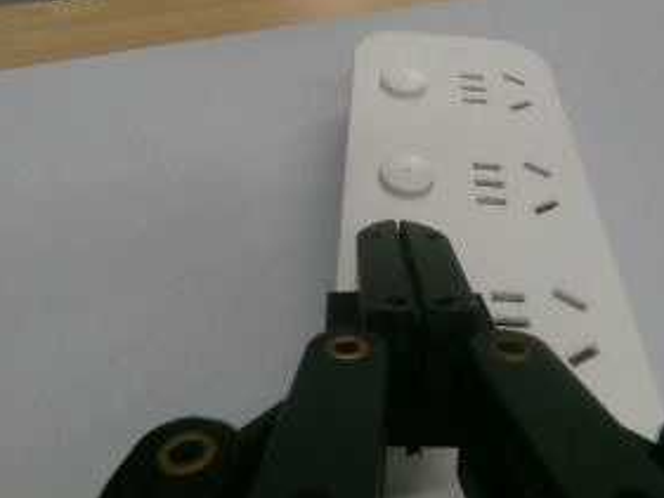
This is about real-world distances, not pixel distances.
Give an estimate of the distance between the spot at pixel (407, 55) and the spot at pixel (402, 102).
About 26 millimetres.
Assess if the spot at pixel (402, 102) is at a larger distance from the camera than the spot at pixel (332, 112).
No
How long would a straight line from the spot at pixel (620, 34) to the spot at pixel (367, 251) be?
They're about 230 millimetres apart.
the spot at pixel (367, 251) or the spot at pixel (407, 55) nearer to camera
It looks like the spot at pixel (367, 251) is nearer.
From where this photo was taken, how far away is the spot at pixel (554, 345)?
Somewhere near 108 millimetres.
